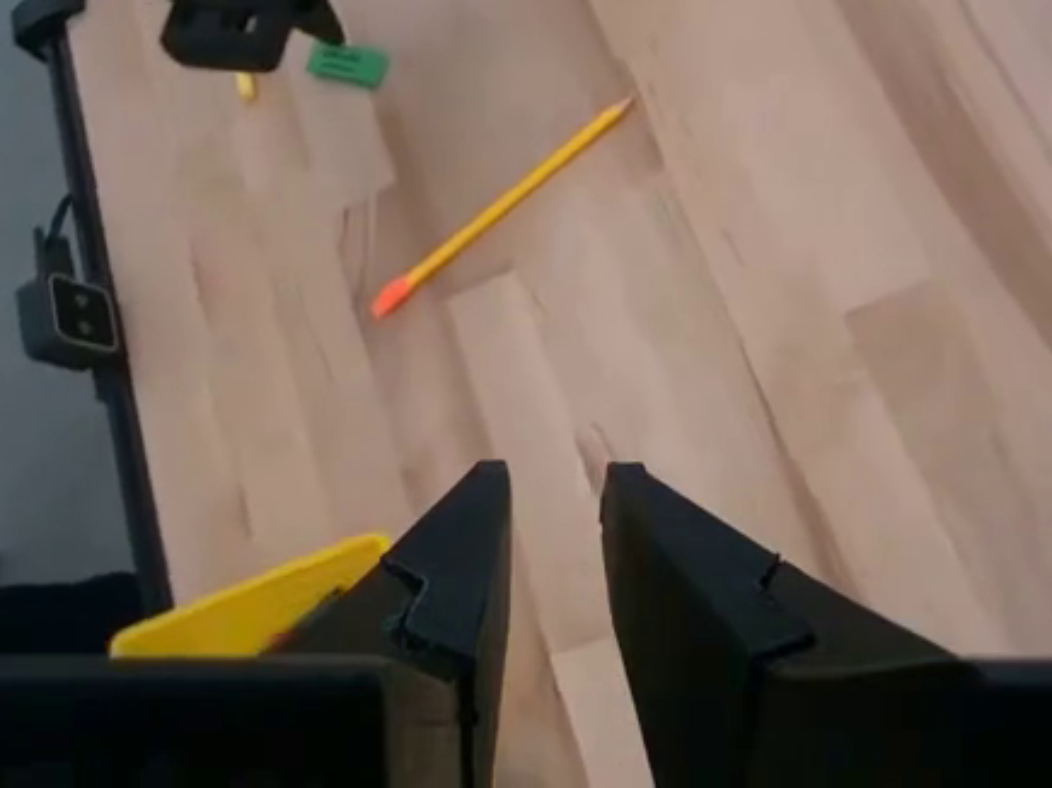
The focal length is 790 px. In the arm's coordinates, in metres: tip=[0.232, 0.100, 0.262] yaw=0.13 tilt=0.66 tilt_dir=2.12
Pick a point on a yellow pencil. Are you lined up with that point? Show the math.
Yellow pencil: at (417, 276)
Spot straight below the gripper: (692, 531)
Gap right in the picture ~ -0.137 m
Gap up in the picture ~ 0.137 m
Picture right, in the arm's axes = (cos(yaw), sin(yaw)) = (cos(0.13), sin(0.13)) = (0.992, 0.130)
Picture up, in the arm's axes = (-sin(yaw), cos(yaw)) = (-0.130, 0.992)
Move = gap right * picture right + gap up * picture up = -0.137 * (0.992, 0.130) + 0.137 * (-0.130, 0.992) = (-0.154, 0.118) m
Goal = tip + move = (0.232, 0.100) + (-0.154, 0.118) = (0.078, 0.218) m
Length of the move = sqrt((-0.154)**2 + 0.118**2) = 0.194 m
Lined up (within 0.02 m)? 0.194 >= 0.02, so no
